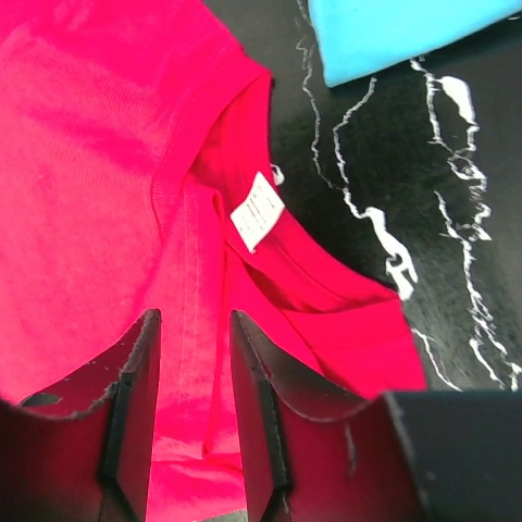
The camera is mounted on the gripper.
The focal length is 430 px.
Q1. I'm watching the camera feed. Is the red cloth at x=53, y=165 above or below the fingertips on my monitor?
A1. above

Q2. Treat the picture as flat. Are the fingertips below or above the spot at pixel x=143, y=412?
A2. above

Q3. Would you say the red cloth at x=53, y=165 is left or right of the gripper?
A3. left

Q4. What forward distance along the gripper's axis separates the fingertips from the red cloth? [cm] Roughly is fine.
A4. 16 cm

